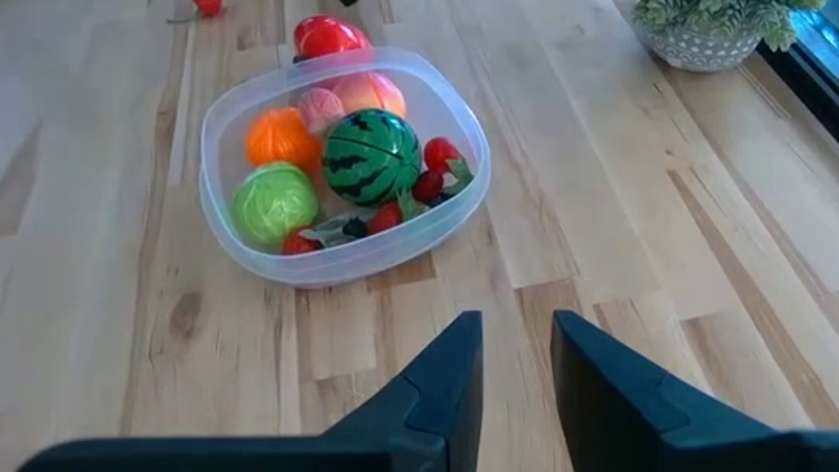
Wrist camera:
(1) If this photo were flipped left-to-right, would the pale green ball appear to the right or left of the tupperware?
Solution: right
(2) If the pale green ball were moved to the other side of the tupperware, which way would it travel in the picture, right or left?
Solution: right
(3) If this photo were rotated 180 degrees, which would then sit nearer the top edge, the pale green ball or the tupperware?
Solution: the pale green ball
(4) If someone assumed the watermelon was exactly as large as the tupperware, would they overestimate or underestimate the size of the watermelon?
Solution: overestimate
(5) If the items were listed from top to bottom as they appear in the image, would the pale green ball come before the tupperware?
Solution: no
(6) To describe the tupperware compared to the pale green ball in real life, which word is inaccurate, bigger or smaller?
Solution: smaller
